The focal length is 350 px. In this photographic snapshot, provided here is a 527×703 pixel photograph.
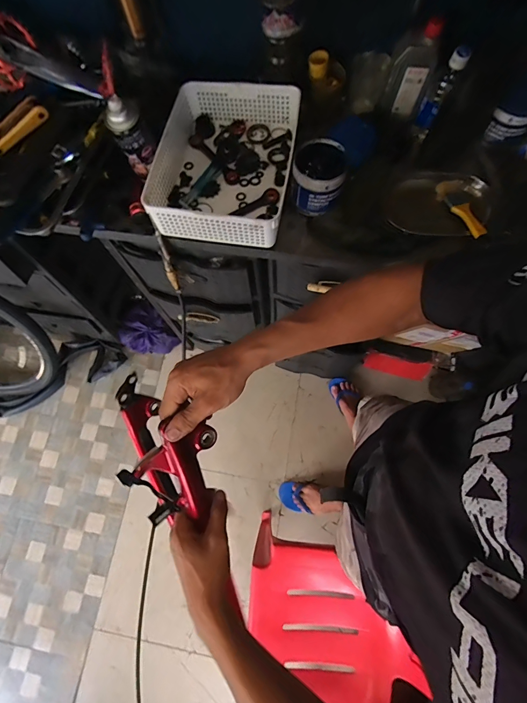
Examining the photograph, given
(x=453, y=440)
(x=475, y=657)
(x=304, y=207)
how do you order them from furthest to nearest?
(x=304, y=207) > (x=453, y=440) > (x=475, y=657)

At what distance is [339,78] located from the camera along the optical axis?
71.1 cm

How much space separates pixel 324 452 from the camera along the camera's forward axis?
4.621 feet

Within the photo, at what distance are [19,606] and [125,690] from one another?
49.4cm

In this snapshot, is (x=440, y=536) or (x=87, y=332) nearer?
(x=440, y=536)

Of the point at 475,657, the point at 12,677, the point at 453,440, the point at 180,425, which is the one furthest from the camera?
the point at 12,677

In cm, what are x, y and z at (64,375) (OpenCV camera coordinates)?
(-88.0, 10.8, 154.5)

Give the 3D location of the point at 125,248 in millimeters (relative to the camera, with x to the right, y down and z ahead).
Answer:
(-300, -225, 765)

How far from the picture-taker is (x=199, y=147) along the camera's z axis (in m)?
0.75

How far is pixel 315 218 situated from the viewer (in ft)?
2.26

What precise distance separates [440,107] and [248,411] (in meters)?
1.14

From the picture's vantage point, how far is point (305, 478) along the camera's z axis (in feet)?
4.56

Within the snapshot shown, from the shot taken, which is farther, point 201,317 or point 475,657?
point 201,317

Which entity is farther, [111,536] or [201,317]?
[111,536]

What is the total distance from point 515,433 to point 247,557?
1.34 m

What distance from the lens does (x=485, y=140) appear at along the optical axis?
747mm

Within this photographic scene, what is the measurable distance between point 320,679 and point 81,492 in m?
1.06

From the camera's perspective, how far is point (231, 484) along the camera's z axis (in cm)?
136.7

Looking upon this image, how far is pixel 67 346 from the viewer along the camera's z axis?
1.55 m

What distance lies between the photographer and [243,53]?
683 millimetres

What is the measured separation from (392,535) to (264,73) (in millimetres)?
828

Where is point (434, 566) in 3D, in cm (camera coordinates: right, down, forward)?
(13.7, 17.3, 28.0)

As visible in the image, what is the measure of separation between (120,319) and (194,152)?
0.93 m
